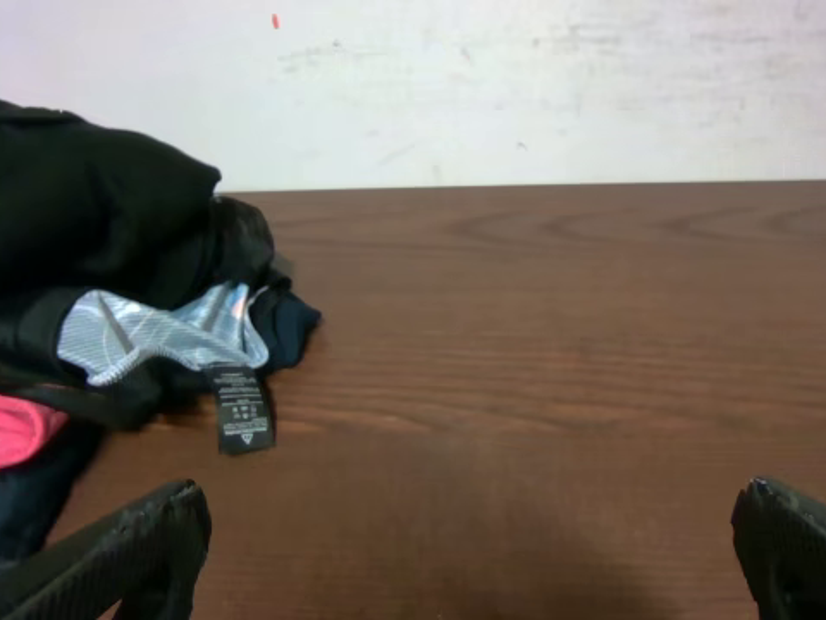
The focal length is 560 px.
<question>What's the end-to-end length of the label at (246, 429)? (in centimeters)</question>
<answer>5 centimeters</answer>
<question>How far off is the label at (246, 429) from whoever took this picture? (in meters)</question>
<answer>0.30 meters</answer>
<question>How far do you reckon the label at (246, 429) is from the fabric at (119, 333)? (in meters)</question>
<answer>0.08 meters</answer>
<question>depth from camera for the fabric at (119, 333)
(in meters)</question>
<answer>0.28 meters</answer>
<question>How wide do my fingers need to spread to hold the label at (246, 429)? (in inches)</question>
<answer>1 inch</answer>
